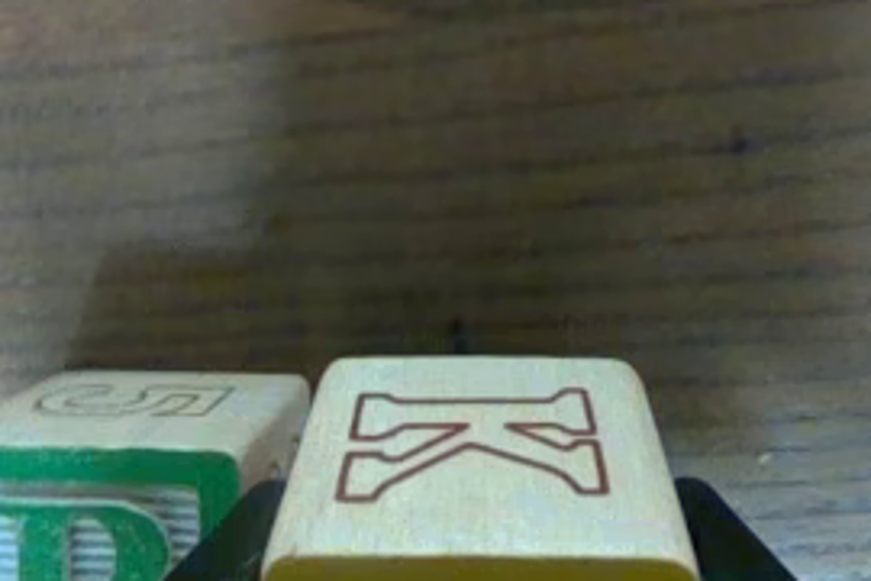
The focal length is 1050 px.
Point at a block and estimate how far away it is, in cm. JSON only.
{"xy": [479, 572], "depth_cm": 7.1}
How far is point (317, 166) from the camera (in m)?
0.121
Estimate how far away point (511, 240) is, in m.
0.120
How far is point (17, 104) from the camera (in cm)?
12.3
